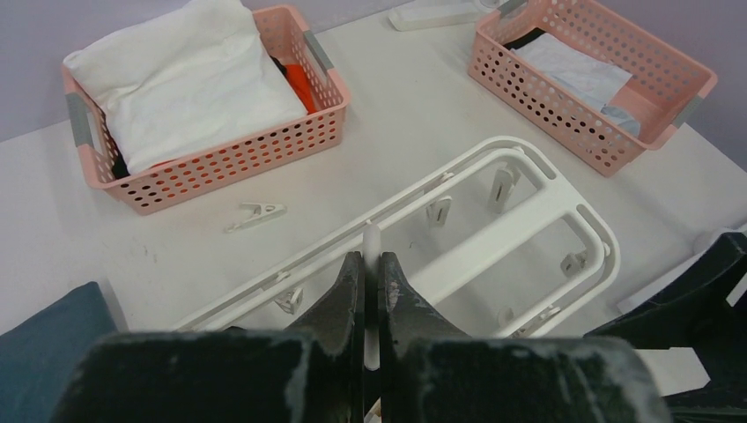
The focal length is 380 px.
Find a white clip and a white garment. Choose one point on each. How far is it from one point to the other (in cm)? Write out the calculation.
White clip: at (265, 211), depth ≈ 45.6 cm
White garment: at (182, 79), depth ≈ 47.4 cm
Difference across the image ≈ 19.9 cm
Depth difference = 47.4 - 45.6 = 1.8 cm
Total distance = sqrt(difference across the image^2 + depth difference^2) = sqrt(19.9^2 + 1.8^2) = 20.0 cm
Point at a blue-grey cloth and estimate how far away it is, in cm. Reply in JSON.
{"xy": [45, 345], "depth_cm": 35.5}
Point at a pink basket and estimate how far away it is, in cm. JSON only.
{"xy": [670, 84], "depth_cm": 57.4}
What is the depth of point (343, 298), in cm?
9.6
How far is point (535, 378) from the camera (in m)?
0.031
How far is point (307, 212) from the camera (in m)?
0.474
